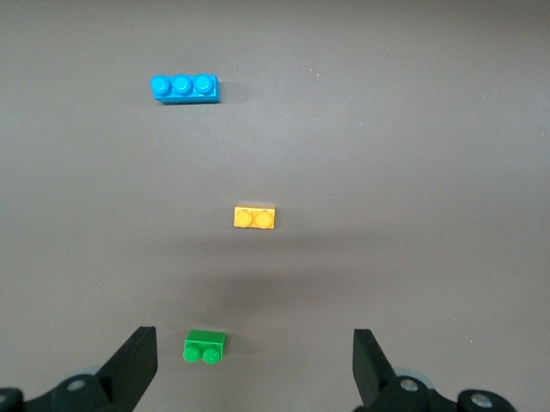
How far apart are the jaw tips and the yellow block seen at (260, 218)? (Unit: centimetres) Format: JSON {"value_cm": 35.9}
